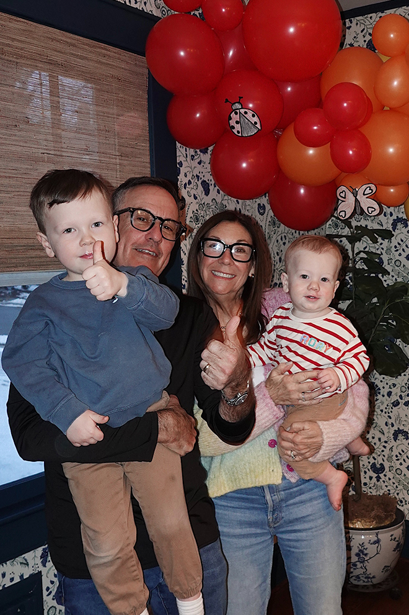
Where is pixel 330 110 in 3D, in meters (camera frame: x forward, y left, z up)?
(2.19, -0.46, 0.71)

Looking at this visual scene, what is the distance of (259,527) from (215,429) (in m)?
0.34

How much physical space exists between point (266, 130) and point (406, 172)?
0.56m

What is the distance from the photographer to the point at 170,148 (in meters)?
2.58

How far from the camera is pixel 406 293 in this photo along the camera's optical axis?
296 centimetres

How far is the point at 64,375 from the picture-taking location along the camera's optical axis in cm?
131

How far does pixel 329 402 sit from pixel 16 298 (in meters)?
1.13

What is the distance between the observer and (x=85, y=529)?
1322 millimetres

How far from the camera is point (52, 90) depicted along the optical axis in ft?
6.75

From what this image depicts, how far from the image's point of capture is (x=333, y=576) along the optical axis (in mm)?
1678

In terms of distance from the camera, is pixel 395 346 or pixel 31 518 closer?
pixel 31 518

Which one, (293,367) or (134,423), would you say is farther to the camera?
(293,367)

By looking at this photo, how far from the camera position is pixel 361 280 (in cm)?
302

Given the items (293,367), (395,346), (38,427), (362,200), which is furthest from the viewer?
(395,346)

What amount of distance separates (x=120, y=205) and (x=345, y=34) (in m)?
2.35

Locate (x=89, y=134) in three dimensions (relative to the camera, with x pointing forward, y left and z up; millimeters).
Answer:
(2210, 415, 625)

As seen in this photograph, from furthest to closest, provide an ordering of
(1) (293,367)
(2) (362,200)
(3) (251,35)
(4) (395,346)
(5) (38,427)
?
1. (4) (395,346)
2. (2) (362,200)
3. (3) (251,35)
4. (1) (293,367)
5. (5) (38,427)

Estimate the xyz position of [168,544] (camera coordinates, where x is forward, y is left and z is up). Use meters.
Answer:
(1.34, 0.08, -0.52)

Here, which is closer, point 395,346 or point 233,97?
point 233,97

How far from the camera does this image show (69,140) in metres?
2.13

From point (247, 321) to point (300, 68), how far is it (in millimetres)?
950

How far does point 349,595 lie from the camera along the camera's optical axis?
305 centimetres

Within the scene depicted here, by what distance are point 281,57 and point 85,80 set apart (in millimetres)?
694
